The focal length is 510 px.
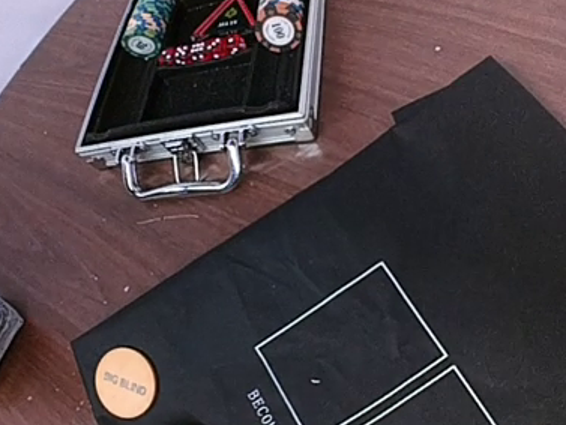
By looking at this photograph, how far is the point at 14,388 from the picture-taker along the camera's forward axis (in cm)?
36.9

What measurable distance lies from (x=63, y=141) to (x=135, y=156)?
0.444 ft

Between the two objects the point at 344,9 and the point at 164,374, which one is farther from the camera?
the point at 344,9

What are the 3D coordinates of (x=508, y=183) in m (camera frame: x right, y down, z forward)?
(0.142, -0.020, 0.302)

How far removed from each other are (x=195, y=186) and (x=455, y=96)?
0.655 feet

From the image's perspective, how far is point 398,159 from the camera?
1.090ft

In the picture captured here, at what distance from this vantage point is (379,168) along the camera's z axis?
0.335 m

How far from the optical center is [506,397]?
0.252 metres

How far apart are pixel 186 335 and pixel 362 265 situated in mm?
124

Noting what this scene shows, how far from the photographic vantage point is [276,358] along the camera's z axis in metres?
0.305

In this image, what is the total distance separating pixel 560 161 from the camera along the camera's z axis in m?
0.296

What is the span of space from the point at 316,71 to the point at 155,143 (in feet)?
0.445

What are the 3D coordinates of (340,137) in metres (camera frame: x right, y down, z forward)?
(0.041, -0.055, 0.369)

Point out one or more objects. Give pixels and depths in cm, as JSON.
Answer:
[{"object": "matte black mat", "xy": [533, 239], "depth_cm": 28.4}]

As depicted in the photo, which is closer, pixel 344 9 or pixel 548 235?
pixel 548 235

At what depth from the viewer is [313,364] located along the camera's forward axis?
0.972 feet

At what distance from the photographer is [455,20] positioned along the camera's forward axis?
386mm

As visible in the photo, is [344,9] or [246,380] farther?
[344,9]
